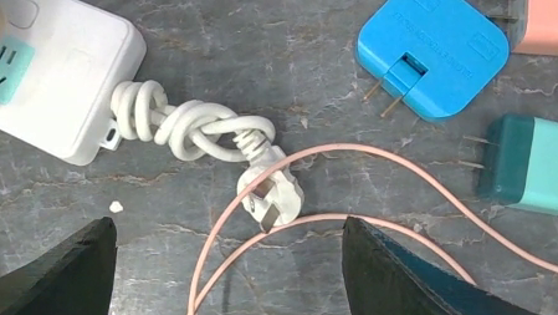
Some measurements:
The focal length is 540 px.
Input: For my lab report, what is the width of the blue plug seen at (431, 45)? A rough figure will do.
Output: Roughly 6 cm.
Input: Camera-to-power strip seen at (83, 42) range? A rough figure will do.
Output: Roughly 27 cm.
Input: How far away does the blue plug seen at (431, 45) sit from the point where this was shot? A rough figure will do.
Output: Roughly 27 cm.
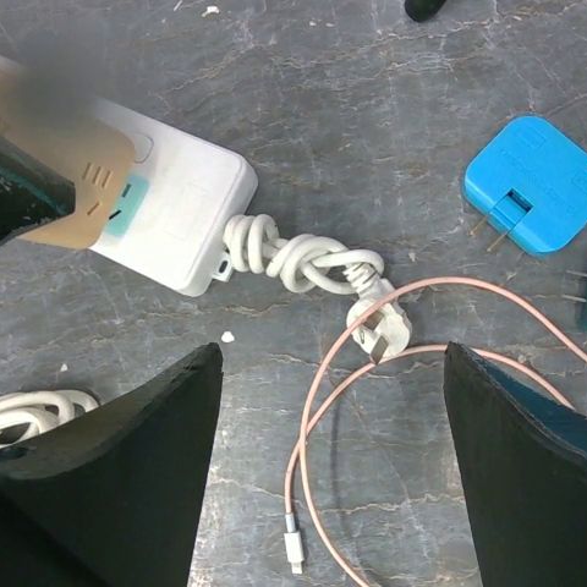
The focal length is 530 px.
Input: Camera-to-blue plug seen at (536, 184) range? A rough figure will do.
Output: Roughly 27 cm.
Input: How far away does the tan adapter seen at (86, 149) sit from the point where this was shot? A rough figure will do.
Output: Roughly 22 cm.
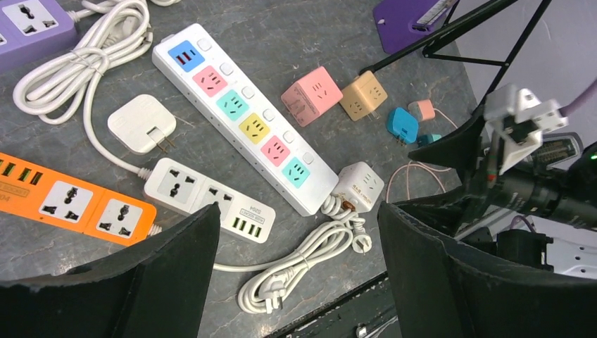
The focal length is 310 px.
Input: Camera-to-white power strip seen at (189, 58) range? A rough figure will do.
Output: Roughly 39 cm.
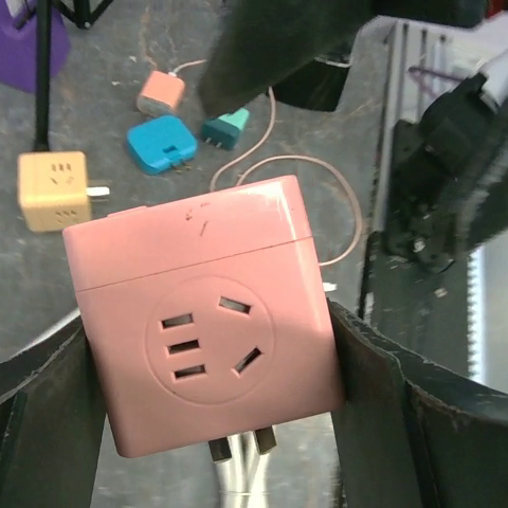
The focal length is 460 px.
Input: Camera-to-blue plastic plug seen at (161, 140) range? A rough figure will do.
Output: Roughly 49 cm.
